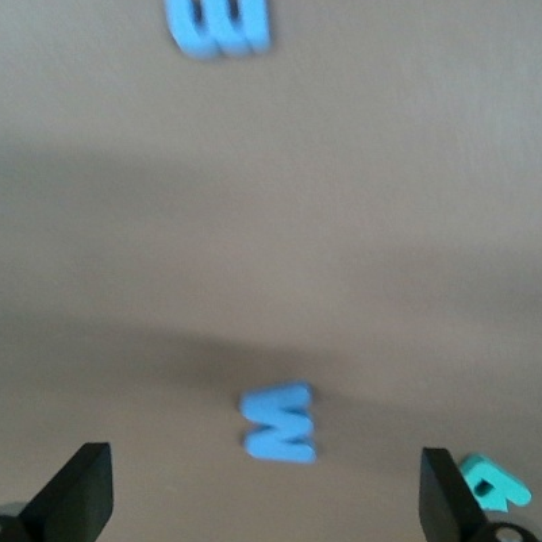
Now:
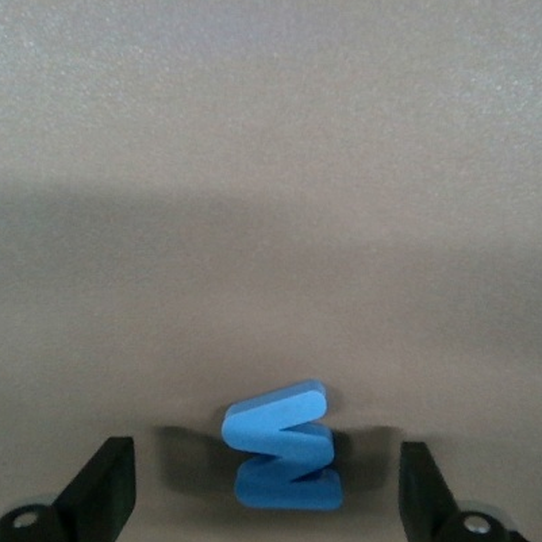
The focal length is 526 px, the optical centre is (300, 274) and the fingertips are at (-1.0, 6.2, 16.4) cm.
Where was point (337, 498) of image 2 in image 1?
[312, 455]
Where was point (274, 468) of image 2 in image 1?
[271, 433]
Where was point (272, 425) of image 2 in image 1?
[271, 406]
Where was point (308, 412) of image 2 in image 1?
[297, 400]
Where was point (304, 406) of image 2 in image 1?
[295, 396]
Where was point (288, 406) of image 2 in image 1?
[283, 395]
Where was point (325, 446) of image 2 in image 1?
[307, 423]
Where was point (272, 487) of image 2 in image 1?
[269, 445]
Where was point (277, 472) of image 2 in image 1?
[273, 435]
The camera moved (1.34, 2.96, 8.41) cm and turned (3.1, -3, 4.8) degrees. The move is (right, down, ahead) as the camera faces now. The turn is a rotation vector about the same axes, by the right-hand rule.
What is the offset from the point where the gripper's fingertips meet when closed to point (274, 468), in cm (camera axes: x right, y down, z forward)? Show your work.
Match in image 1: (271, 433)
Lens distortion: small
With the camera's turn undone = (271, 433) rotated by (-3.1, 3, -4.8) degrees = (313, 465)
Shift in x = 313 - 274 = 39 px
Pixels from centre = 313 - 300 = 13 px
Depth = (focal length × move right - pixels from centre × move ahead) / shift = (526 × 1.34 - 13 × 8.41) / 39 = (704.84 - 109.33) / 39 = 595.51 / 39 = 15.3 cm
Right of the camera = (x - centre x) × depth / focal length = (274 - 300) × 15.3 / 526 = -0.8 cm
Down from the camera = (y - centre y) × depth / focal length = (468 - 274) × 15.3 / 526 = 5.6 cm
Offset = (right, down, depth) - fingertips = (-0.8, 5.6, 15.3) - (-1.0, 6.2, 16.4) = (0.2, -0.6, -1.1) cm
Between the fingers? yes
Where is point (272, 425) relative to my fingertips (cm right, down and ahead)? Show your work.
Match in image 1: (271, 406)
Lens distortion: small
With the camera's turn undone = (271, 406) rotated by (-3.1, 3, -4.8) degrees = (311, 437)
Shift in x = 311 - 272 = 39 px
Pixels from centre = 311 - 300 = 11 px
Depth = (focal length × move right - pixels from centre × move ahead) / shift = (526 × 1.34 - 11 × 8.41) / 39 = (704.84 - 92.51) / 39 = 612.33 / 39 = 15.7 cm
Right of the camera = (x - centre x) × depth / focal length = (272 - 300) × 15.7 / 526 = -0.8 cm
Down from the camera = (y - centre y) × depth / focal length = (425 - 274) × 15.7 / 526 = 4.5 cm
Offset = (right, down, depth) - fingertips = (-0.8, 4.5, 15.7) - (-1.0, 6.2, 16.4) = (0.2, -1.7, -0.7) cm
Between the fingers? maybe
